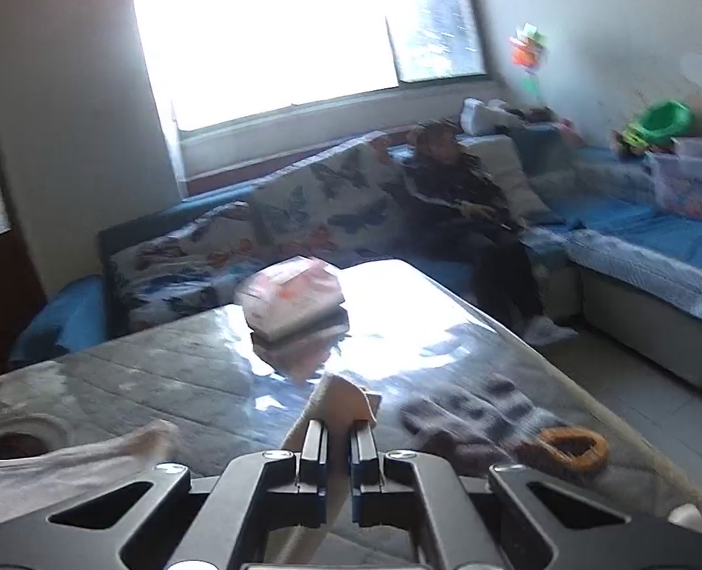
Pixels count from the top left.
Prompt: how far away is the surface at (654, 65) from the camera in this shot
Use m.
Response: 1.697 m

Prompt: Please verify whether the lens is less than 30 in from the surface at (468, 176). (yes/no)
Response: No

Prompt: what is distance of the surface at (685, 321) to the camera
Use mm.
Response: 1155 mm

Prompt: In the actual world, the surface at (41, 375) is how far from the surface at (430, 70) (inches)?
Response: 115.6 in

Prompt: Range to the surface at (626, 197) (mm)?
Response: 1900 mm

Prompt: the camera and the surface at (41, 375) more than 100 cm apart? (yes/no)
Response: No

